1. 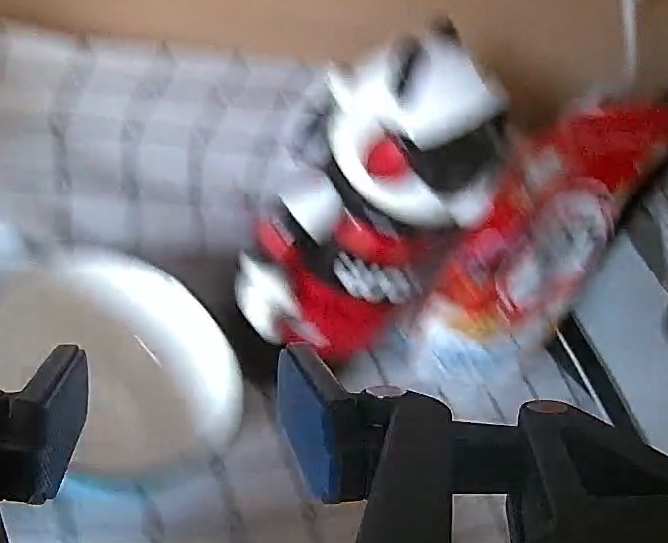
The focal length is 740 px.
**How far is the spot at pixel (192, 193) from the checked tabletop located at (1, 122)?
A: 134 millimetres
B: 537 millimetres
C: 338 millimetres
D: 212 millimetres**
A

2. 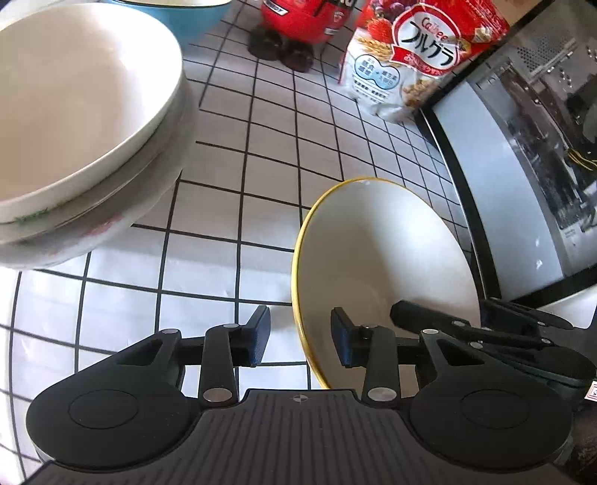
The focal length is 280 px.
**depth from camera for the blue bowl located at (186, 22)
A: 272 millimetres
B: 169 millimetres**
B

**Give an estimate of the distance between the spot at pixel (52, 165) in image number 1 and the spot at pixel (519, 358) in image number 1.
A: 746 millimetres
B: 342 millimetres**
B

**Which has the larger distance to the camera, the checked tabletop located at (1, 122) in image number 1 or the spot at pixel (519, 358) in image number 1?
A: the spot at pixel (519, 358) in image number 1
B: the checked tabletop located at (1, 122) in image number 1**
A

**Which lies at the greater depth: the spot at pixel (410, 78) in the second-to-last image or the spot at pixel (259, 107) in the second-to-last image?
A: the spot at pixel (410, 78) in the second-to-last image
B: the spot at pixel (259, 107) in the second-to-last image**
B

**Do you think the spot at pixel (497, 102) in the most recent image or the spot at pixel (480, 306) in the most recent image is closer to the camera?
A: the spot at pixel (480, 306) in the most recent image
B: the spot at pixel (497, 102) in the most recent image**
A

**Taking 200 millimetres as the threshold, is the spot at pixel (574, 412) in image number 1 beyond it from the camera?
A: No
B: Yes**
A

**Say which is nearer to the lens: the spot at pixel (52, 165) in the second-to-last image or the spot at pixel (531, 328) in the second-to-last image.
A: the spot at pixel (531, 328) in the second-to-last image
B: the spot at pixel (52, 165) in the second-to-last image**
B

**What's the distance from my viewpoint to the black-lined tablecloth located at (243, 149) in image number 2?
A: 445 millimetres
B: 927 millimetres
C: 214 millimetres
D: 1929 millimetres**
C

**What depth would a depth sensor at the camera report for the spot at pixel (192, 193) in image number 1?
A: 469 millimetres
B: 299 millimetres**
A

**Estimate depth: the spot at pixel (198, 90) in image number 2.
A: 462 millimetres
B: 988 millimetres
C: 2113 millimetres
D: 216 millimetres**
D

